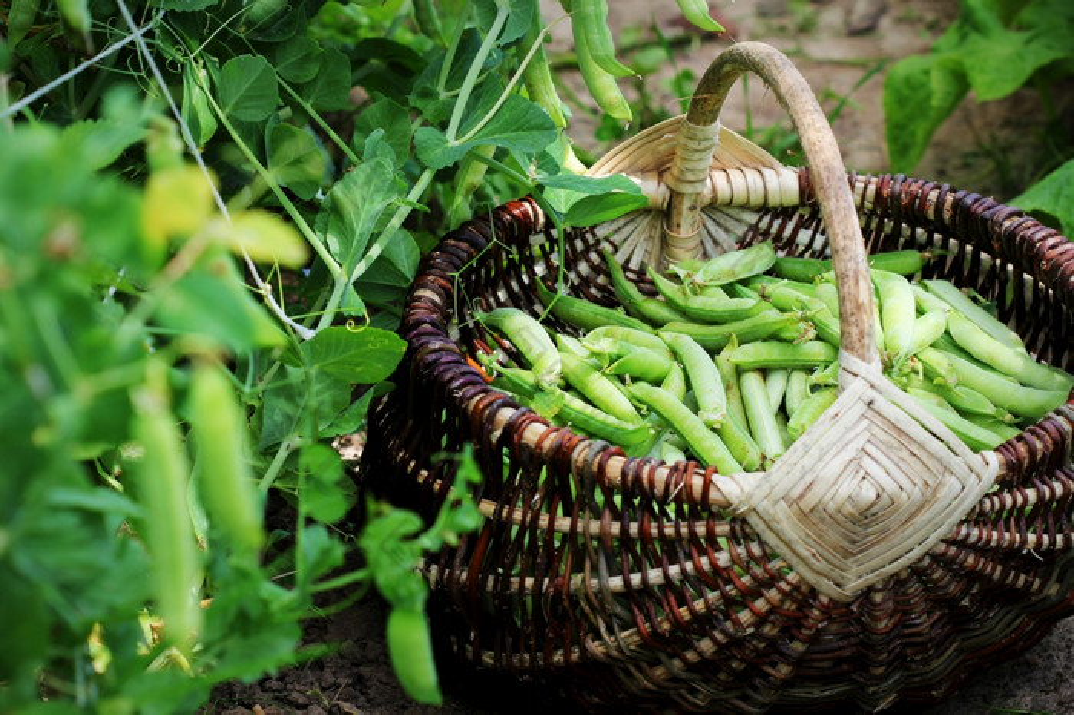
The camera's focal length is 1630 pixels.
how long the green leaf at (496, 132) in real life
Report lengths in centimetres. A rough figure will do. Say it as you would aloud. Answer: Eight centimetres
Compare the leaf on basket at (353, 353) with the green pod on plant at (164, 508) and say which is bigger. Answer: The green pod on plant
How far into the scene is the plant stem at (273, 186), counting from the camera (centimetres)? A rough figure will do. Say it as you would aloud. Answer: Eighty-six centimetres
which one closer to camera, the green leaf at (496, 132) or the green pod on plant at (164, 508)? Answer: The green pod on plant
